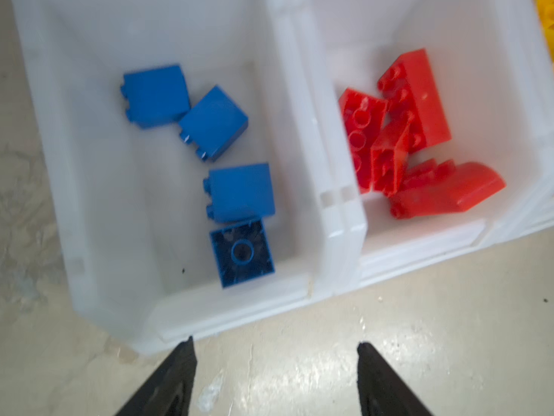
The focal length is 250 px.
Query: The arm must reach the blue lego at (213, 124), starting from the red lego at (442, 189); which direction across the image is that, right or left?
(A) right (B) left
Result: B
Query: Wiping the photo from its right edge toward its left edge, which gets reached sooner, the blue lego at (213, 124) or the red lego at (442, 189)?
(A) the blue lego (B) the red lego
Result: B
